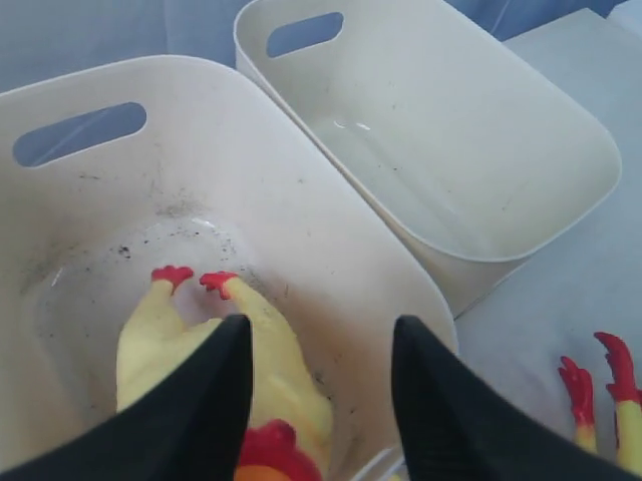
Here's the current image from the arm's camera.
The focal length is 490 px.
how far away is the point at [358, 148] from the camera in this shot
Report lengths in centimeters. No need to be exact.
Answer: Looks like 49 centimeters.
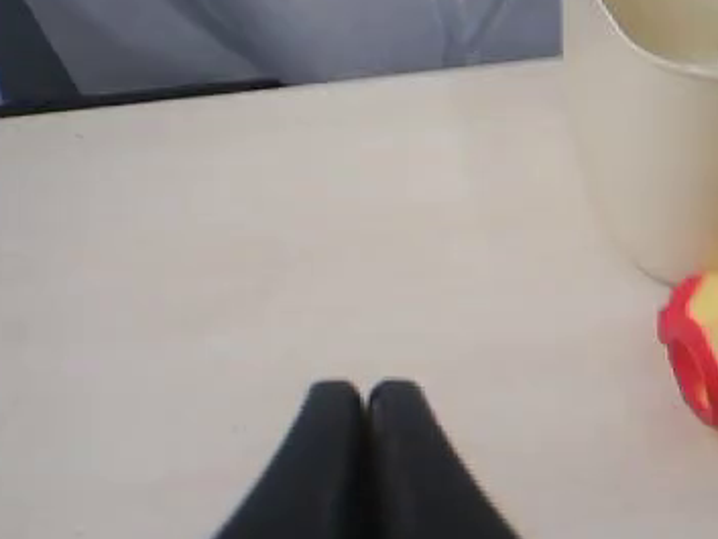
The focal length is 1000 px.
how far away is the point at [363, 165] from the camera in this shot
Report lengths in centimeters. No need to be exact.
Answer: Looks like 63 centimeters.
